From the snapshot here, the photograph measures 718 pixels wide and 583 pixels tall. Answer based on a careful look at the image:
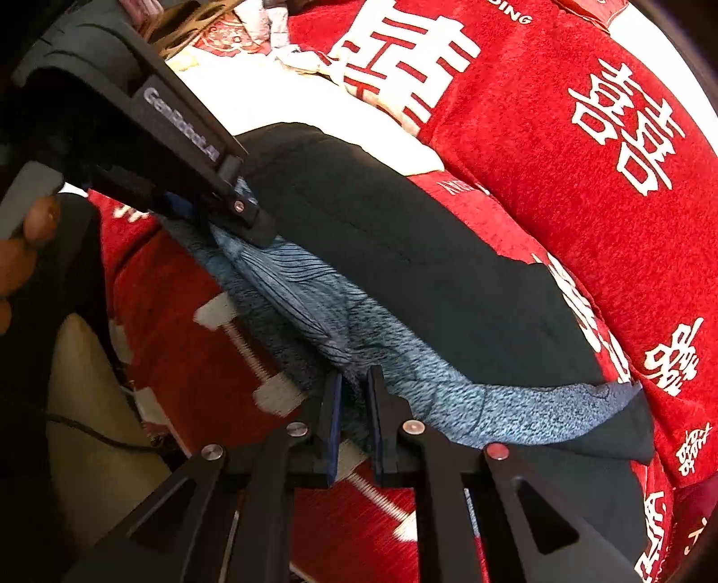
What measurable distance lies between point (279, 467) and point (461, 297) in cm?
14.1

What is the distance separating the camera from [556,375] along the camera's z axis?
5.79 inches

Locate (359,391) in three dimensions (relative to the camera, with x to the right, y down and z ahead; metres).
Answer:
(0.003, 0.037, 0.116)

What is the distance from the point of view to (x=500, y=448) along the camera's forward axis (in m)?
0.063

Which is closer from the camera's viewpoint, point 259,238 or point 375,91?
point 259,238

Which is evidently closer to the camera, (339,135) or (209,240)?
(209,240)

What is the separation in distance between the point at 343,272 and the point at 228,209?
0.072m

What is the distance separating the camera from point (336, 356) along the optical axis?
0.402ft

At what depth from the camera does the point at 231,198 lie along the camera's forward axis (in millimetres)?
125

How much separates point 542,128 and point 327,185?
0.423 meters

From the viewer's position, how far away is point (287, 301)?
131 millimetres

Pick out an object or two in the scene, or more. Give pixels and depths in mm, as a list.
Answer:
- pants (426, 277): 163 mm

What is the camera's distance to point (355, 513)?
11.6 centimetres

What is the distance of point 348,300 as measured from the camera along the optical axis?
5.53 inches

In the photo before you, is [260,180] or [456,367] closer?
[456,367]

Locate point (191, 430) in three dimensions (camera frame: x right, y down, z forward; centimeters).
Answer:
(-9.3, 7.2, 13.0)

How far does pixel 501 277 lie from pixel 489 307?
37 millimetres

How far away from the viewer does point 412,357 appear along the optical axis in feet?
0.429
